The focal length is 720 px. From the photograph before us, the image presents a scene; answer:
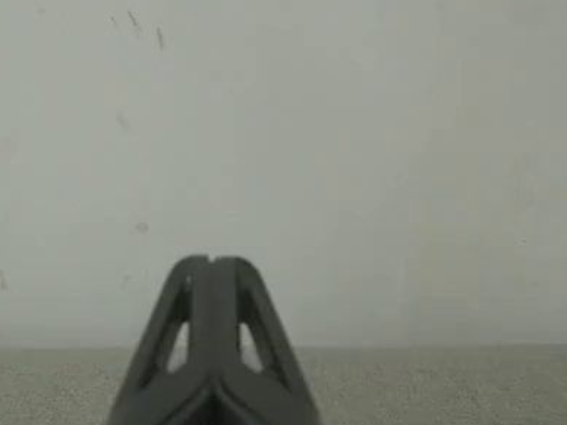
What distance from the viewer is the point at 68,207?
0.52 metres

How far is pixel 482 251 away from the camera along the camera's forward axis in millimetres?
553

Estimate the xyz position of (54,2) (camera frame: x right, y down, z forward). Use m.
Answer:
(-0.151, -0.139, 0.462)

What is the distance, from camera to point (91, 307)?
0.56 m

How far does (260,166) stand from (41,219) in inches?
6.61

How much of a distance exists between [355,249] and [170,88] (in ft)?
0.59

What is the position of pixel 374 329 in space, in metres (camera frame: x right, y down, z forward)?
(0.069, 0.090, 0.573)

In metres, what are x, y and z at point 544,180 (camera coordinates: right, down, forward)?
(0.183, -0.023, 0.528)

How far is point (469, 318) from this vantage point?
0.57 meters

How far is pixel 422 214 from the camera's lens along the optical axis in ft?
1.76

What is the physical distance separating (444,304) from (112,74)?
0.993 feet

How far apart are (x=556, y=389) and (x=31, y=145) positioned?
0.37 meters

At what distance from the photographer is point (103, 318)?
56.4cm

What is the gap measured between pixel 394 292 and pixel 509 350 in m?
0.11

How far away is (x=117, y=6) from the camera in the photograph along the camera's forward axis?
465 millimetres

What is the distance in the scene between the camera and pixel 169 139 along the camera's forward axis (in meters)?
0.50

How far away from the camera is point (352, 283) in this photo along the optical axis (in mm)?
559
